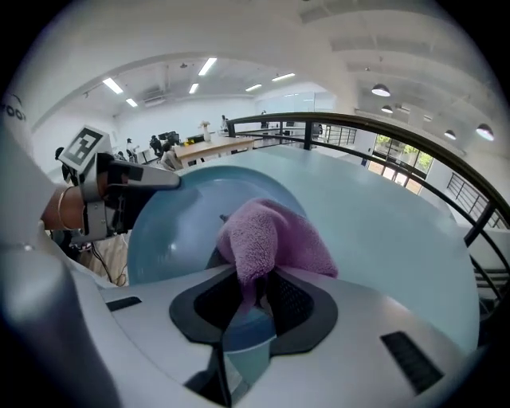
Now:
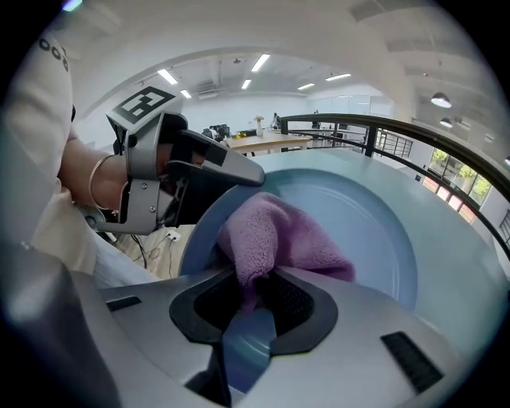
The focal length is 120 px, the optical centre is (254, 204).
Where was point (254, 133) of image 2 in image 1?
[202, 139]
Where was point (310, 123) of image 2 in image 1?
[259, 124]
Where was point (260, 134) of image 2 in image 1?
[207, 139]
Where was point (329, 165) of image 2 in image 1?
[264, 162]
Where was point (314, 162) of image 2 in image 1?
[251, 161]
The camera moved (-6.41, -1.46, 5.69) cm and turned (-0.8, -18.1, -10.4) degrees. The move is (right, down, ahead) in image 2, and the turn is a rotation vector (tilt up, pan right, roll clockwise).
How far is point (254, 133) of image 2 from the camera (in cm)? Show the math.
Same point in image 1: (202, 139)
Lens distortion: too large to triangulate
Depth ≈ 169.0 cm
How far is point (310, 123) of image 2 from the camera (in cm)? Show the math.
Same point in image 1: (259, 124)
Lens distortion: too large to triangulate
Depth ≈ 509.2 cm
